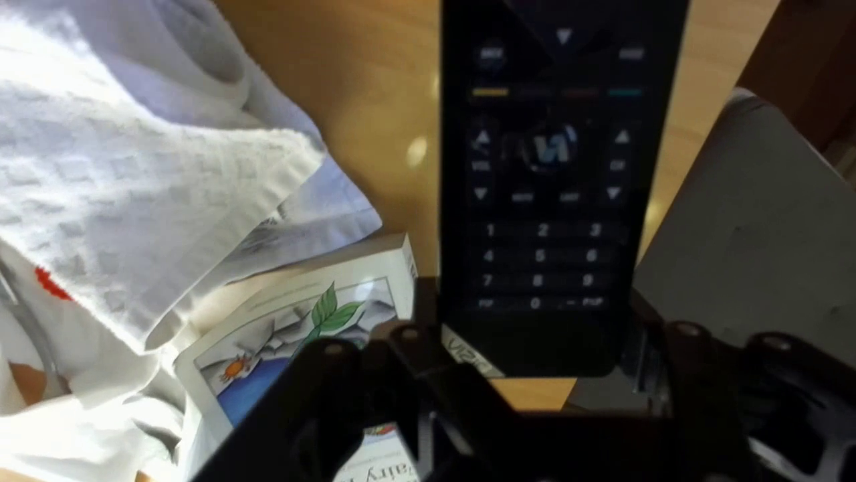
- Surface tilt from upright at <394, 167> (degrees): 90
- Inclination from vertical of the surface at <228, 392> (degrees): 59
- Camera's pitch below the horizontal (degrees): 62
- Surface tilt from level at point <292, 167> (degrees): 14
